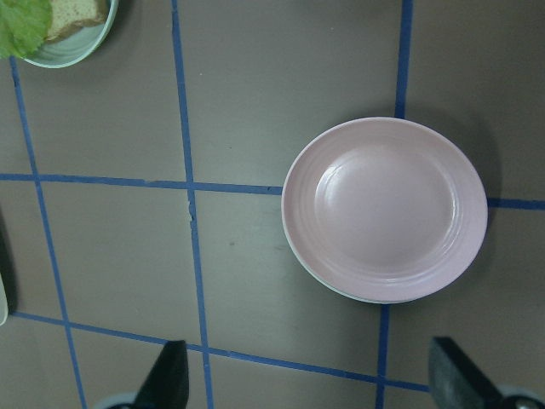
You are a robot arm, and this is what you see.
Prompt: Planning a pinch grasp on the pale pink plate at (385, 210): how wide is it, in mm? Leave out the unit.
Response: 201

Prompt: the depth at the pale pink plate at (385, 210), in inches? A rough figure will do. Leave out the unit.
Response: 17

